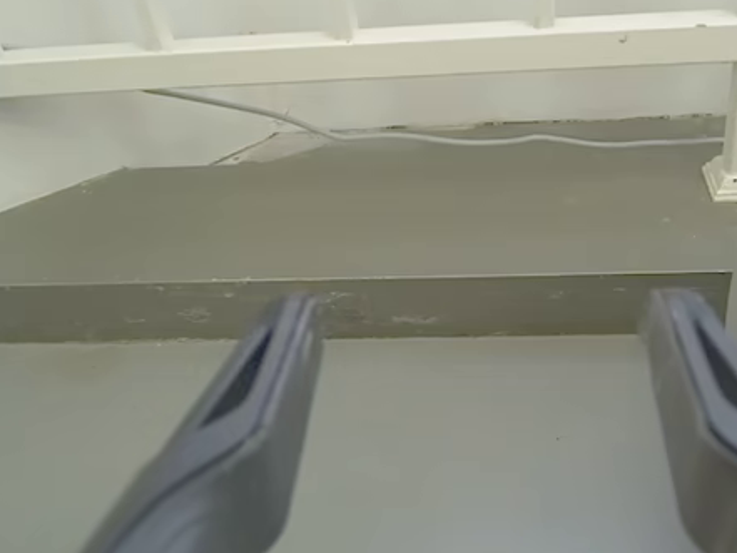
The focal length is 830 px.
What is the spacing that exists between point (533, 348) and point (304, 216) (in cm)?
28.7

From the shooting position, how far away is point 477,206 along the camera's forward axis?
0.85 meters

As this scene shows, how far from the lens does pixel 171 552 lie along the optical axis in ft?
0.24

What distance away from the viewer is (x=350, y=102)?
3.418 ft

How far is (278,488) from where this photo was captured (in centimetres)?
9.0

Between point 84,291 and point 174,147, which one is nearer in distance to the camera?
point 84,291

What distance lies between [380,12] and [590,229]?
15.72 inches

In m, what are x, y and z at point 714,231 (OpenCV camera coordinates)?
(0.331, -0.043, 0.750)

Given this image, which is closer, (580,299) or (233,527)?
(233,527)

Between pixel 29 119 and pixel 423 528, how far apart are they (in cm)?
65.9

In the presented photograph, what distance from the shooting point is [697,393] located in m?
0.09

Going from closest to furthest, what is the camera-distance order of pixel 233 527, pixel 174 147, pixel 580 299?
pixel 233 527 → pixel 580 299 → pixel 174 147

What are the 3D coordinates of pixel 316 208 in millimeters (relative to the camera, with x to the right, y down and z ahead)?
(-53, -75, 895)

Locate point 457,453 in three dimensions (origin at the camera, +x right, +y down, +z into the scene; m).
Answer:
(0.075, 0.146, 0.677)

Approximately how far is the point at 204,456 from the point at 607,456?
614mm

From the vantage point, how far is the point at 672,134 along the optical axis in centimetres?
91.4

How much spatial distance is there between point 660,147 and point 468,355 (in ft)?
1.13

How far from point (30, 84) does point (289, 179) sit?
0.929ft

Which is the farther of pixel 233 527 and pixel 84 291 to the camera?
pixel 84 291

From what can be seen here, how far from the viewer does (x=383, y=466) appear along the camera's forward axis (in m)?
0.68

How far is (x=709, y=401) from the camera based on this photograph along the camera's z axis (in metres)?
0.08

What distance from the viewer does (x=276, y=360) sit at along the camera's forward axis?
95mm

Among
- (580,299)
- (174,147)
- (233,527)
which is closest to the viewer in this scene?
(233,527)
